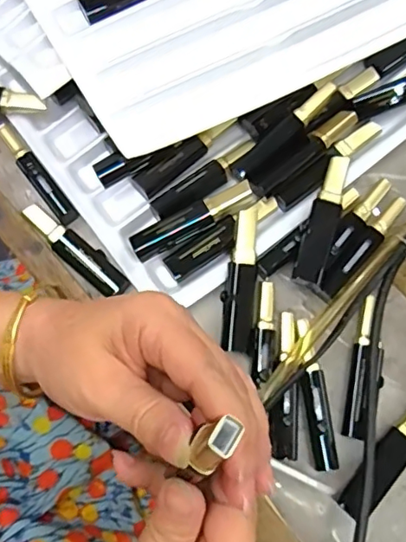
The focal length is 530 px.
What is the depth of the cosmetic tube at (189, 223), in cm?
33.8
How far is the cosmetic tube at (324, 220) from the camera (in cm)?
33.5
